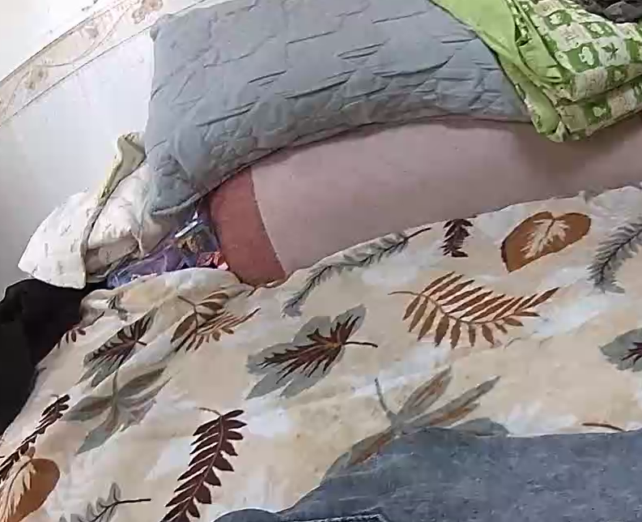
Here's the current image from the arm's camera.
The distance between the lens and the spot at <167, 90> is 79.1 centimetres.
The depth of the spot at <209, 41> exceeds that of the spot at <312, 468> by 41.5 centimetres.
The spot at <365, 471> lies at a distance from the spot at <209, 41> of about 75.9 centimetres.
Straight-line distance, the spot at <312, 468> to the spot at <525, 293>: 29.7 centimetres.
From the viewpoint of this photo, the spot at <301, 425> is 44.4 centimetres away.
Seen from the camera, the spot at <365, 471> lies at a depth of 34.3 centimetres.
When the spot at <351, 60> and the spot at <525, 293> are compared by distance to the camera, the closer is the spot at <525, 293>.
